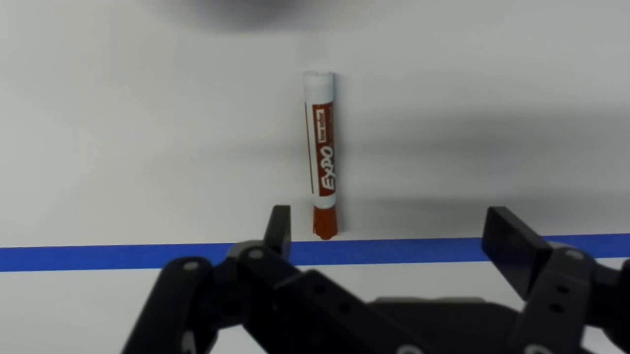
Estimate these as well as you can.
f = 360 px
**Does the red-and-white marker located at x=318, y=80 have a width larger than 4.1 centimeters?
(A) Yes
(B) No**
B

